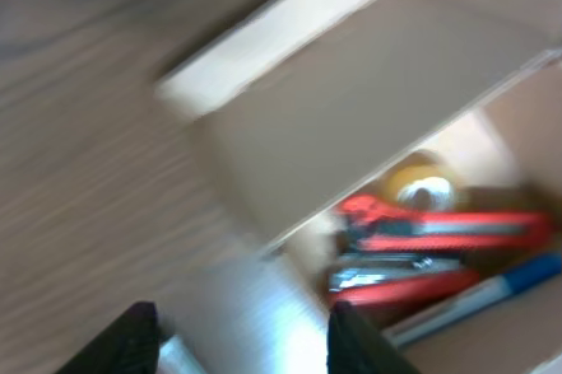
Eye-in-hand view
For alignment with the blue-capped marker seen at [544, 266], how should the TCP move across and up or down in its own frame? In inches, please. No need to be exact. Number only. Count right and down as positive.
[8, 4]
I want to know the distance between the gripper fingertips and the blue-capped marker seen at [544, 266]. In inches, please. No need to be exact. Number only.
11
